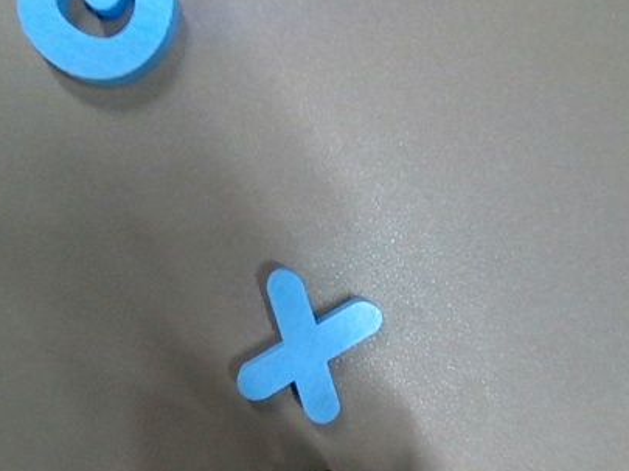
the spot at x=569, y=355 observed depth:
152 mm
the spot at x=584, y=305 to the spot at x=89, y=380 straight line:
125 mm
the spot at x=22, y=345 depth (from camera):
139 mm
measured depth of the spot at x=361, y=390:
147 mm
est. distance the spot at x=493, y=188 to the spot at x=22, y=345:
118 mm
distance from camera to the spot at x=493, y=188:
150 mm
